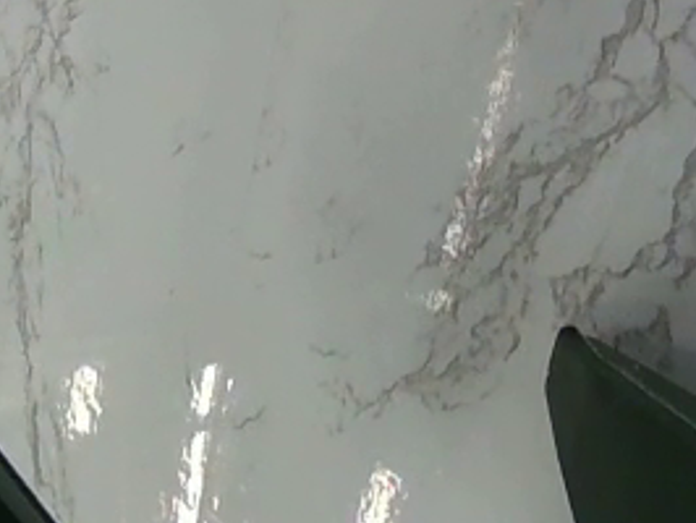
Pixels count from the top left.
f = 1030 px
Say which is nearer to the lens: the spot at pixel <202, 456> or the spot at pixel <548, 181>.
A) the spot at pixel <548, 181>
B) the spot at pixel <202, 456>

A

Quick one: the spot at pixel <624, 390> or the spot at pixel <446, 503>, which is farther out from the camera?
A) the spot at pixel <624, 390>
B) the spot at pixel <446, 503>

B

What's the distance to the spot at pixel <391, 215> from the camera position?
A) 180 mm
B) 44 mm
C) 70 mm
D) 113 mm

A

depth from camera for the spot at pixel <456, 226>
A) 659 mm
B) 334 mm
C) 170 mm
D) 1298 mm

C

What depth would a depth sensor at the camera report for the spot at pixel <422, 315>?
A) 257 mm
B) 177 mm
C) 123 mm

B

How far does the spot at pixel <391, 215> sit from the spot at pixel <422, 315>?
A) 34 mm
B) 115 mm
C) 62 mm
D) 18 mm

D

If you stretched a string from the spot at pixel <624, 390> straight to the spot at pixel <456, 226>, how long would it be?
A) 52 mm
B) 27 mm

A

